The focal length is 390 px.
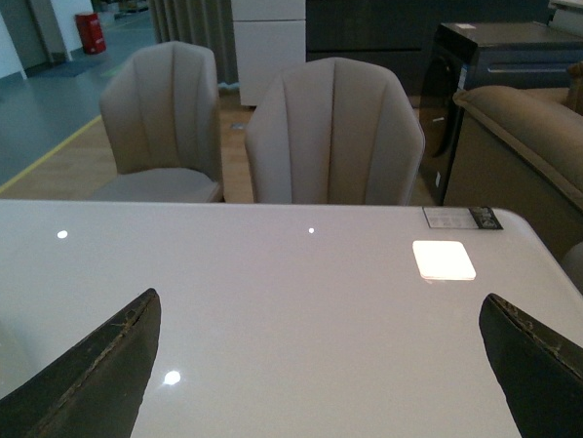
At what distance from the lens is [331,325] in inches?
21.65

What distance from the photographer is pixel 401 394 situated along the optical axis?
0.459 metres

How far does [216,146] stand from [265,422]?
3.559 ft

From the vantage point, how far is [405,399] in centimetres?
45.3

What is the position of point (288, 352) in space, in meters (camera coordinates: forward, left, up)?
(0.510, 0.005, -0.176)

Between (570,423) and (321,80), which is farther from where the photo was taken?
(321,80)

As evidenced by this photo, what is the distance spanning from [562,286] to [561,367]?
661mm

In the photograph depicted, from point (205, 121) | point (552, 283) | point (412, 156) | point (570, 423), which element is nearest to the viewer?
point (570, 423)

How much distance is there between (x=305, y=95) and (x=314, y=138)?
0.113 m

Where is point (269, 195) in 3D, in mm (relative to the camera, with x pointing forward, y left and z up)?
(1041, 59, 63)

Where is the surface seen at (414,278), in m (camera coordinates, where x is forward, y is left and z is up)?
(0.632, -0.200, -0.097)

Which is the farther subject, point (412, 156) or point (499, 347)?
point (412, 156)

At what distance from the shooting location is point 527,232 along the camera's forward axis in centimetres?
73.7

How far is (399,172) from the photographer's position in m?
1.004

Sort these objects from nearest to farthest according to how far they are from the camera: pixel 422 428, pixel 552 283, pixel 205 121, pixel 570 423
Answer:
pixel 570 423
pixel 422 428
pixel 552 283
pixel 205 121

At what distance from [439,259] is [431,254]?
20mm

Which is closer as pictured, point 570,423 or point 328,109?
point 570,423

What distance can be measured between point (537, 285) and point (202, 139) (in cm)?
108.1

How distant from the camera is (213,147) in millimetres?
1368

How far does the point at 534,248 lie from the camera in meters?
0.696

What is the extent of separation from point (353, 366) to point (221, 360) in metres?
0.169

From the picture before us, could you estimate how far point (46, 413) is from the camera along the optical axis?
2.40 inches

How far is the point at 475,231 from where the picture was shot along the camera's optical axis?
742mm
